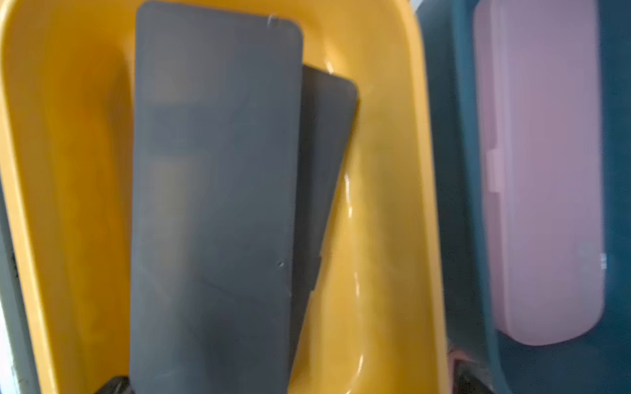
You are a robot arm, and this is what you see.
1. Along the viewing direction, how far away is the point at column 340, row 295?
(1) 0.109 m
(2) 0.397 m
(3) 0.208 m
(3)
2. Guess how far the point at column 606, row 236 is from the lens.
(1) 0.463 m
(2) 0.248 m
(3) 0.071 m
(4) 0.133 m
(2)
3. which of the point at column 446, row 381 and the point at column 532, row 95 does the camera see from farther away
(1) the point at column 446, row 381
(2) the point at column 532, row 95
(2)
